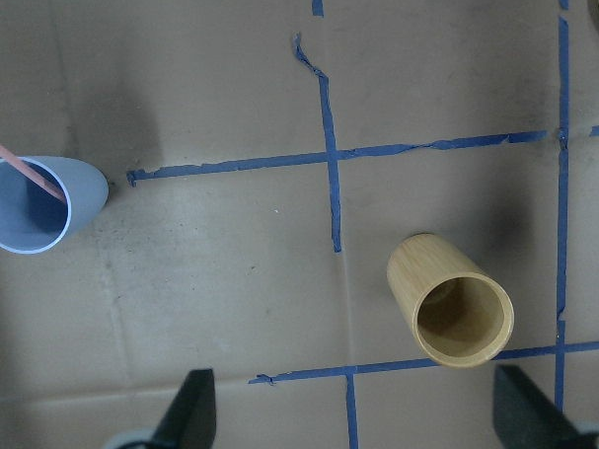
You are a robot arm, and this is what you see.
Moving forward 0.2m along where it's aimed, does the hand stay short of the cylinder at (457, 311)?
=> yes
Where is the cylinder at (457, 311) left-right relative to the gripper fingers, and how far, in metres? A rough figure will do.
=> From here, 0.12m to the right.
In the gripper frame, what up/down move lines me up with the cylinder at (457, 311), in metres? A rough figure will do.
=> You'd move 0.07m down.
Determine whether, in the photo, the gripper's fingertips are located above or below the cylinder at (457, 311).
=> The gripper's fingertips appear below the cylinder at (457, 311) in the photo.
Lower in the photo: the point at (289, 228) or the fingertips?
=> In the photo, the fingertips appear lower than the point at (289, 228).
